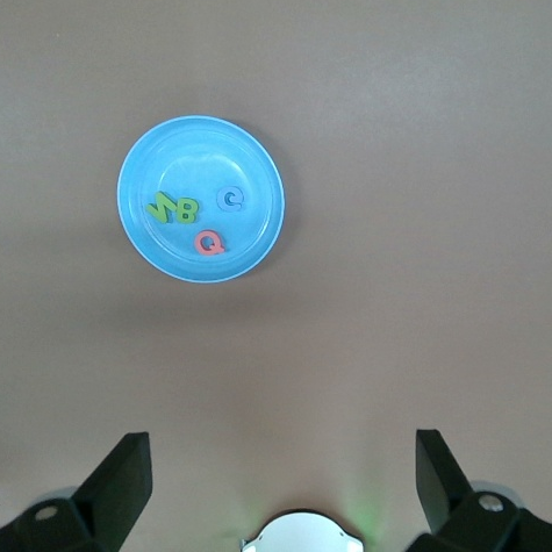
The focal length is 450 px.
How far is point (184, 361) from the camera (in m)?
0.615
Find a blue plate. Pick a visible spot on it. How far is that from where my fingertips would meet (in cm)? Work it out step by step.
Where the fingertips would meet: at (283, 438), depth ≈ 16.4 cm
Blue plate: at (200, 196), depth ≈ 55.1 cm
Forward = object depth − fingertip depth = 55.1 − 16.4 = 38.7 cm
Right of the fingertips ≈ -12.7 cm
Down from the fingertips ≈ -15.5 cm
Total distance = √(forward² + right² + down²) = √(38.7² + (-12.7)² + (-15.5)²) = 43.6 cm
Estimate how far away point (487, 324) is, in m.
0.604
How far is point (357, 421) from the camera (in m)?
0.642
